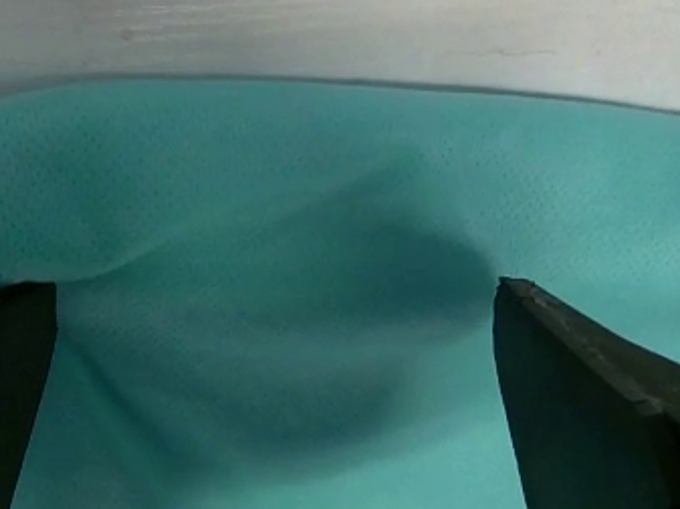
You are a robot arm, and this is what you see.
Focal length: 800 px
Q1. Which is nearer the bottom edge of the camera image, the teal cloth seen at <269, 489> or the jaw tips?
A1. The teal cloth seen at <269, 489>

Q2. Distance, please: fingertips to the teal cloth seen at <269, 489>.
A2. Roughly 5.1 cm

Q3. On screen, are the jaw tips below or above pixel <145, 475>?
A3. Above

